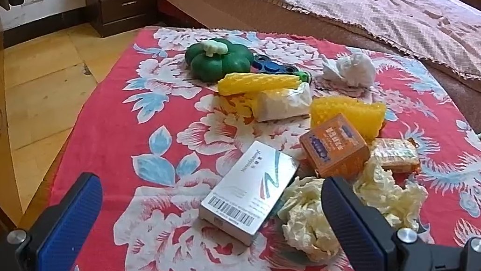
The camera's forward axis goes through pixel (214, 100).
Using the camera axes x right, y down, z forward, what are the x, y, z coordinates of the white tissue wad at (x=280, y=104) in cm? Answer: [7.4, 0.9, 31.0]
